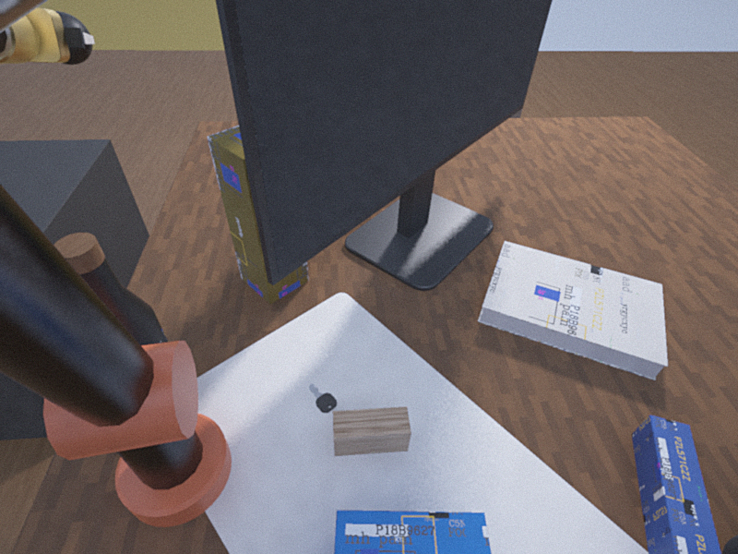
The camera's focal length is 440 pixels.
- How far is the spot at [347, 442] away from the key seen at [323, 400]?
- 2.9 inches
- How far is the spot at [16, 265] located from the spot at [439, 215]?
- 25.2 inches
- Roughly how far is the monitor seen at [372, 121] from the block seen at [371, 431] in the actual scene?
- 12.6 inches
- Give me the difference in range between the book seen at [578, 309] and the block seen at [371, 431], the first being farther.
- 5.6 inches
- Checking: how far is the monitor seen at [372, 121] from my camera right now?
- 18.3 inches
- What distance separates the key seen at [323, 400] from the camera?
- 19.5 inches
